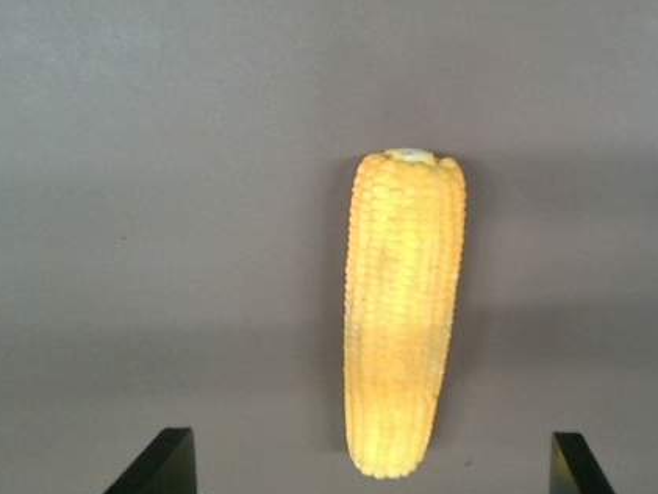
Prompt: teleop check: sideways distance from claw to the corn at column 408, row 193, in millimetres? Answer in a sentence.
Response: To line the gripper up with the corn, it needs to move 8mm right.

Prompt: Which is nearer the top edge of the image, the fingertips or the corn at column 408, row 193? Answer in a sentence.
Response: The corn at column 408, row 193 is closer to the top edge than the fingertips.

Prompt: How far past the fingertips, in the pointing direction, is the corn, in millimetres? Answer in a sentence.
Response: Along where the gripper points, the separation between its tips and the corn is 100mm.

